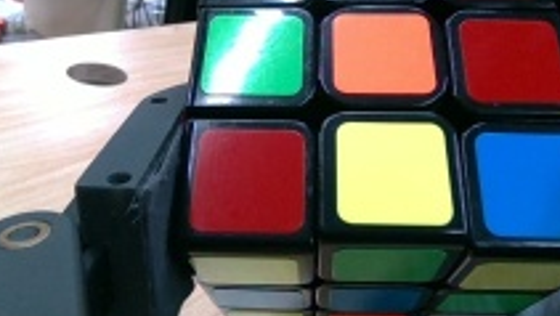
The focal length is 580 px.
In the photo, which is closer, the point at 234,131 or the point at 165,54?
the point at 234,131

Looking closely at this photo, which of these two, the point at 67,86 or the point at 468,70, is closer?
the point at 468,70

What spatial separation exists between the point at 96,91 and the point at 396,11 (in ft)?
1.375

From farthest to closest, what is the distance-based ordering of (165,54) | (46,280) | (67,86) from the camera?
(165,54) > (67,86) > (46,280)

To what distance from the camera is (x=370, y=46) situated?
0.263ft

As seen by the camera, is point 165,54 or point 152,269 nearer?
point 152,269

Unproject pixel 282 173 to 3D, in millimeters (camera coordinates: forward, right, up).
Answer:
(76, 0, -2)

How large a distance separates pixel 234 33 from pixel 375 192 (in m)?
0.031

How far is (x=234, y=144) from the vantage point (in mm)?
79

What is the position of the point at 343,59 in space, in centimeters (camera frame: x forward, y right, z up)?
(8.0, 0.9, 1.4)

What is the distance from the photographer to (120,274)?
2.99 inches

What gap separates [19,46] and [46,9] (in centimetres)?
174.0

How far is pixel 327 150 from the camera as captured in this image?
0.075 meters

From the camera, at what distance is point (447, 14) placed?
0.083m

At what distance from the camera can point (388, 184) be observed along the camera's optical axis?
0.072 metres

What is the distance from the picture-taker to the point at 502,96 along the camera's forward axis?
75 mm

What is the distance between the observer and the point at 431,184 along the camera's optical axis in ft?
0.236

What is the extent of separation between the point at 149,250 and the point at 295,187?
0.020 meters

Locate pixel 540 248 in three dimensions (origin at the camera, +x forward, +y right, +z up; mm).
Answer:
(69, 32, -11)

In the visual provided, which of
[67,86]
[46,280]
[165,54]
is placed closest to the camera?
[46,280]

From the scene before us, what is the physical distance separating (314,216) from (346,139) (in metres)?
0.011

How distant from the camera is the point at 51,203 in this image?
334 mm
